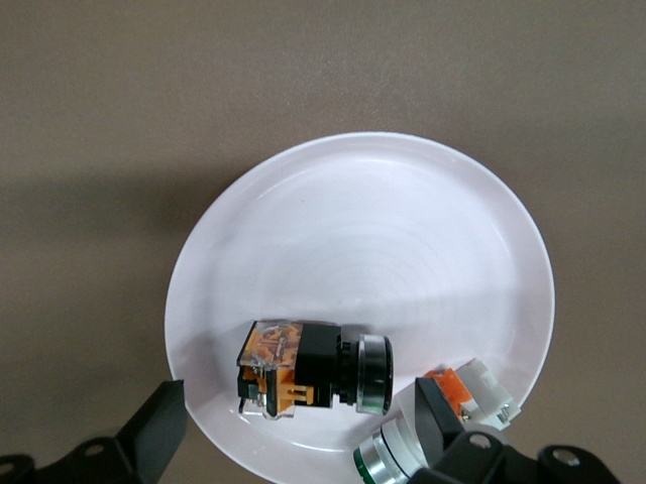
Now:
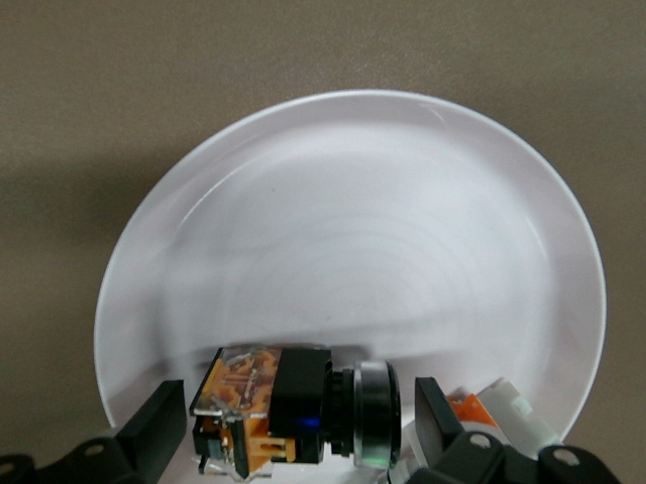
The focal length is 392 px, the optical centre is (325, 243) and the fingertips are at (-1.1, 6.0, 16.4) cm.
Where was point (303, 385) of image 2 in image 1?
[320, 349]
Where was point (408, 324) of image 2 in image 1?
[401, 309]
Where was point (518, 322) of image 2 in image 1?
[489, 312]
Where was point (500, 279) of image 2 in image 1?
[475, 277]
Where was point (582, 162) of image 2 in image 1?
[543, 189]
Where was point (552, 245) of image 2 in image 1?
[517, 253]
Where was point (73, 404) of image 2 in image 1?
[143, 357]
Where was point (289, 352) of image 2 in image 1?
[308, 327]
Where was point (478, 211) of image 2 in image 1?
[460, 224]
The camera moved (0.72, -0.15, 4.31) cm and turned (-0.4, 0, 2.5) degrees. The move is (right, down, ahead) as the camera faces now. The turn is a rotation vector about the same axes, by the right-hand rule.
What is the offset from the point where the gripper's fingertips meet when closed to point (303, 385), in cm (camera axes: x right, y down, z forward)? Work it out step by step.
Same point in image 1: (320, 349)
Lens distortion: small
Without the rotation = (320, 349) rotated by (0.4, 0, -2.5) degrees = (325, 346)
Shift in y = 346 − 385 = -39 px
Pixels from centre = 346 − 243 = 103 px
Depth = (focal length × move down − pixels from centre × move ahead) ÷ shift = (392 × (-0.15) − 103 × 4.31) ÷ (-39) = (-58.8 − 443.93) ÷ (-39) = -502.73 ÷ (-39) = 12.9 cm
Right of the camera = (x − centre x) × depth ÷ focal length = (303 − 325) × 12.9 ÷ 392 = -0.7 cm
Down from the camera = (y − centre y) × depth ÷ focal length = (385 − 243) × 12.9 ÷ 392 = 4.7 cm
From the fingertips = (right, down, depth) − fingertips = (-0.7, 4.7, 12.9) − (-1.1, 6.0, 16.4) = (0.4, -1.3, -3.5) cm
Between the fingers? maybe
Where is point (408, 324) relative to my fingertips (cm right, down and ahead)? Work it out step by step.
Same point in image 1: (401, 309)
Lens distortion: small
Without the rotation = (401, 309) rotated by (0.4, 0, -2.5) degrees = (404, 303)
Shift in y = 303 − 324 = -21 px
Pixels from centre = 303 − 243 = 60 px
Depth = (focal length × move down − pixels from centre × move ahead) ÷ shift = (392 × (-0.15) − 60 × 4.31) ÷ (-21) = (-58.8 − 258.6) ÷ (-21) = -317.4 ÷ (-21) = 15.1 cm
Right of the camera = (x − centre x) × depth ÷ focal length = (408 − 325) × 15.1 ÷ 392 = 3.2 cm
Down from the camera = (y − centre y) × depth ÷ focal length = (324 − 243) × 15.1 ÷ 392 = 3.1 cm
From the fingertips = (right, down, depth) − fingertips = (3.2, 3.1, 15.1) − (-1.1, 6.0, 16.4) = (4.3, -2.9, -1.3) cm
Between the fingers? no
